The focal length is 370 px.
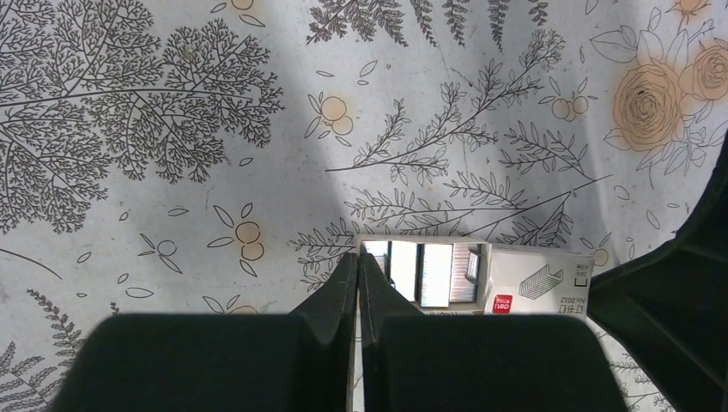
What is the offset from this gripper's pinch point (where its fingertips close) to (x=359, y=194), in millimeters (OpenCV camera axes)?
(-1, -25, 7)

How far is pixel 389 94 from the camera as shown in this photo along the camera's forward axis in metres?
0.154

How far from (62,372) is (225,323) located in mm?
161

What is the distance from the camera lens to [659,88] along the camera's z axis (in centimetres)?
17.9

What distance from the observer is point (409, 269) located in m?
0.156

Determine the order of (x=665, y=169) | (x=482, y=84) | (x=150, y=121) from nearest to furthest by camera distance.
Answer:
(x=150, y=121), (x=482, y=84), (x=665, y=169)

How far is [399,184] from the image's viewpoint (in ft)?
0.524

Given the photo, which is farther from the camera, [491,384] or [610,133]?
[610,133]

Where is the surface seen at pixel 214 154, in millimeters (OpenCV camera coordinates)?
(-59, -21, 144)

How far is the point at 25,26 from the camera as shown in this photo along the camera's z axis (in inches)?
4.98

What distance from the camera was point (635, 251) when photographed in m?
0.188

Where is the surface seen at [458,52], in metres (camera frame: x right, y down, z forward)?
(0.040, -0.067, 0.157)

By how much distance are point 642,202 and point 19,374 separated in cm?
28.4

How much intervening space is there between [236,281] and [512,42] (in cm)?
15.7

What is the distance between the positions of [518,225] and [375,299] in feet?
0.353

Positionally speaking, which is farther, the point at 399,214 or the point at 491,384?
the point at 399,214

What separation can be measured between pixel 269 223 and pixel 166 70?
0.226 feet

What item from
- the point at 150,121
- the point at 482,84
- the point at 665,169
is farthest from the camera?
the point at 665,169

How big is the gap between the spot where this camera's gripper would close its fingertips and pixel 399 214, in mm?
27

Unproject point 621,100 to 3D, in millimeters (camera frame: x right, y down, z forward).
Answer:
(123, -52, 175)

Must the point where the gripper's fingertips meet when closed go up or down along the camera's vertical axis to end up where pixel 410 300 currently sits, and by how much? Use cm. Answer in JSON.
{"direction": "down", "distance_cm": 2.0}

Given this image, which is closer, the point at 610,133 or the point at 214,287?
the point at 214,287

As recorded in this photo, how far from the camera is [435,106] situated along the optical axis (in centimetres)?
15.8

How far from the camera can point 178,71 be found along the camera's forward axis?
13.8 cm

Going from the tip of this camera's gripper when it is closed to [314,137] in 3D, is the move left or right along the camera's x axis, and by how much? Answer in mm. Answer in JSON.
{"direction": "left", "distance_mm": 19}

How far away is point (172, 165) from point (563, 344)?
0.145 meters

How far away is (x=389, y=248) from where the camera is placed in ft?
0.509
